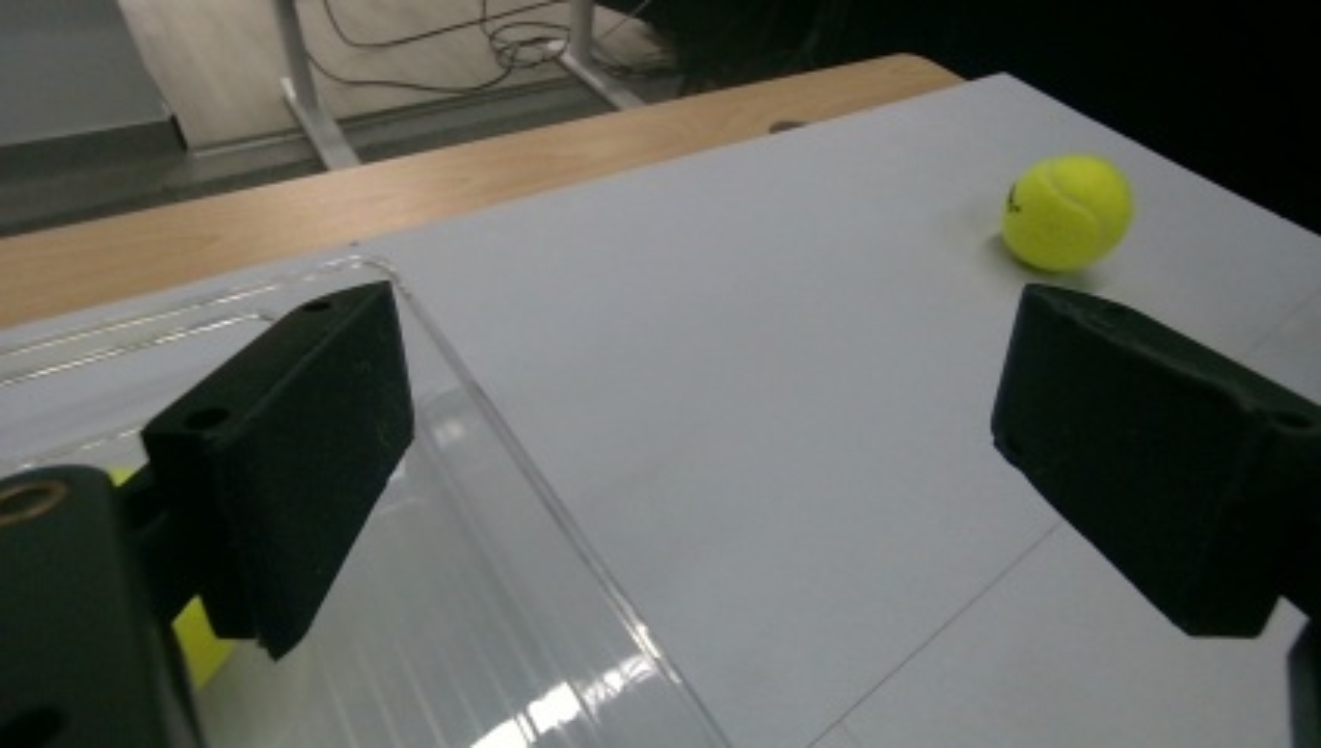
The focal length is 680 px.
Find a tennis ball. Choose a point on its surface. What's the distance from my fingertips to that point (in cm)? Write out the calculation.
Where the fingertips would meet: pixel (689, 344), depth: about 10.8 cm
Tennis ball: pixel (1070, 194), depth: about 36.9 cm
Ahead = object depth - fingertip depth = 36.9 - 10.8 = 26.1 cm
Right of the fingertips: about 22.1 cm
Down from the fingertips: about -9.4 cm
Straight-line distance = sqrt(ahead^2 + right^2 + down^2) = sqrt(26.1^2 + 22.1^2 + (-9.4)^2) = 35.5 cm
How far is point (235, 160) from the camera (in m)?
1.496
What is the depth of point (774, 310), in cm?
34.8
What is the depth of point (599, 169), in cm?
46.0
